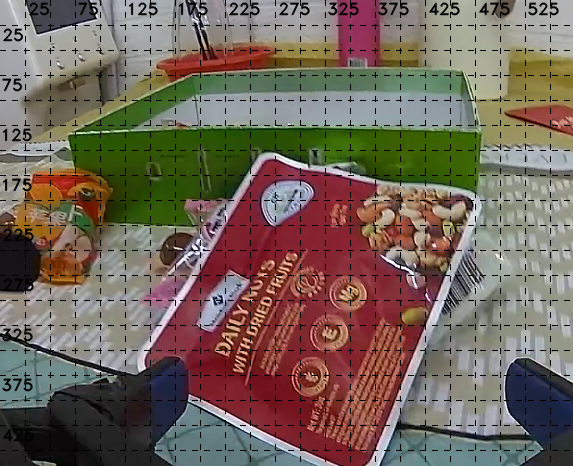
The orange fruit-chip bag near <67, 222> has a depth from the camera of 31.0 cm.
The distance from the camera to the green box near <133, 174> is 33.2 cm.
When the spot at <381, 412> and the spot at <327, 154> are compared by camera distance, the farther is the spot at <327, 154>.
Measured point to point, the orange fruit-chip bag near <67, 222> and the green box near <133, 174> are 5.6 cm apart.
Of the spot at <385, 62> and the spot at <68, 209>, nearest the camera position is the spot at <68, 209>.
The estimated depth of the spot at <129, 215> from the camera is 35.1 cm.
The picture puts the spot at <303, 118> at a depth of 49.3 cm.
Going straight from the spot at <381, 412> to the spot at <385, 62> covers 68.2 cm.
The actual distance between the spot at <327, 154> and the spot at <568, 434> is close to 23.3 cm.
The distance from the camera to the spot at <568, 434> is 6.8 cm.
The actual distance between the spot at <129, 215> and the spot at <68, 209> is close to 4.6 cm.
